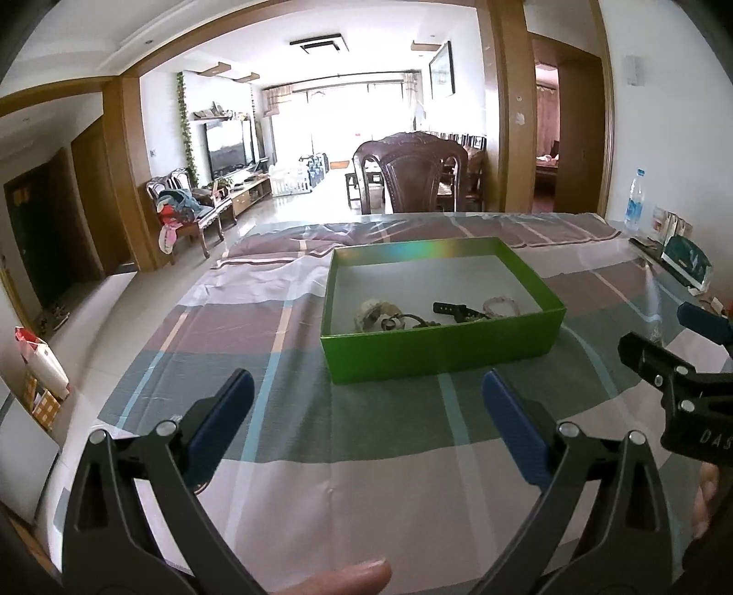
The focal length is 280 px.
<question>I'd like the distance from the camera to the spot at pixel x=345, y=477.</question>
<answer>8.1 in</answer>
<question>Can you measure the checked tablecloth at x=366, y=430 to the spot at pixel x=458, y=128?</question>
<answer>149.5 in</answer>
<question>Estimate how far the green box at x=440, y=349 lies from the spot at pixel x=367, y=111 in the physical scene.</question>
<answer>232.7 in</answer>
